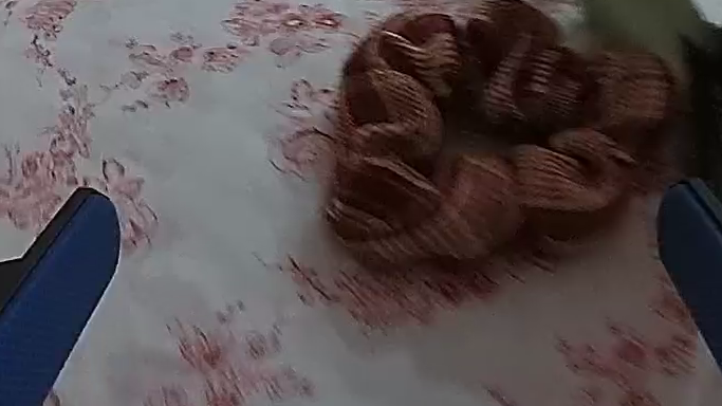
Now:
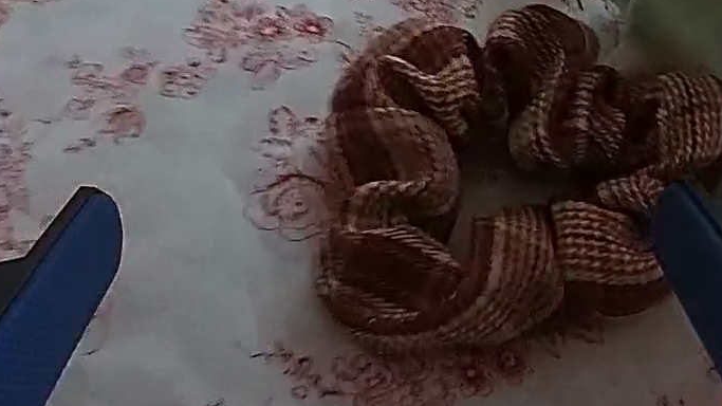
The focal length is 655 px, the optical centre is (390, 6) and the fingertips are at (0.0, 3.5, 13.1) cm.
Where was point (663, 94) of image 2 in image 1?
[608, 67]
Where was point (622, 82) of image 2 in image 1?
[578, 60]
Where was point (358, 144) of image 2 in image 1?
[361, 100]
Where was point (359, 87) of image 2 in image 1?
[363, 55]
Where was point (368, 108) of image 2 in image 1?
[369, 71]
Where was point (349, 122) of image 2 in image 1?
[354, 84]
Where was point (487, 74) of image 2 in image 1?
[466, 48]
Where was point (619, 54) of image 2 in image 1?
[578, 40]
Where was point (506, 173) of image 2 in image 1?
[482, 131]
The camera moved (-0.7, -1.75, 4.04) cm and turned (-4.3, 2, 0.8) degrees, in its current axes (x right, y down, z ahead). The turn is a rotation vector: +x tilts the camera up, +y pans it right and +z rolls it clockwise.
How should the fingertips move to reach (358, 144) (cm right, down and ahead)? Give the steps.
In image 1: (361, 100)
Lens distortion: small
Without the rotation = (361, 100) rotated by (4.3, -2, -0.8) degrees = (339, 51)
Shift in y = 51 - 144 = -93 px
Pixels from centre = 51 - 6 = 45 px
Depth = (focal length * move down - pixels from centre * move ahead) / shift = (655 * (-1.75) - 45 * 4.04) / (-93) = (-1146.25 - 181.8) / (-93) = -1328.05 / (-93) = 14.3 cm
Right of the camera = (x - centre x) * depth / focal length = (358 - 390) * 14.3 / 655 = -0.7 cm
Down from the camera = (y - centre y) * depth / focal length = (144 - 6) * 14.3 / 655 = 3.0 cm
Offset = (right, down, depth) - fingertips = (-0.7, 3.0, 14.3) - (0.0, 3.5, 13.1) = (-0.7, -0.5, 1.2) cm
If I closed now, would that point be between the fingertips? maybe
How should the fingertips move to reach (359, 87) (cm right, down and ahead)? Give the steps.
In image 1: (363, 55)
Lens distortion: small
Without the rotation = (363, 55) rotated by (4.3, -2, -0.8) degrees = (340, 6)
Shift in y = 6 - 87 = -81 px
Pixels from centre = 6 - 6 = 0 px
Depth = (focal length * move down - pixels from centre * move ahead) / shift = (655 * (-1.75) - 0 * 4.04) / (-81) = (-1146.25 - 0) / (-81) = -1146.25 / (-81) = 14.2 cm
Right of the camera = (x - centre x) * depth / focal length = (359 - 390) * 14.2 / 655 = -0.7 cm
Down from the camera = (y - centre y) * depth / focal length = (87 - 6) * 14.2 / 655 = 1.8 cm
Offset = (right, down, depth) - fingertips = (-0.7, 1.8, 14.2) - (0.0, 3.5, 13.1) = (-0.7, -1.7, 1.1) cm
If I closed now, would that point be between the fingertips? no
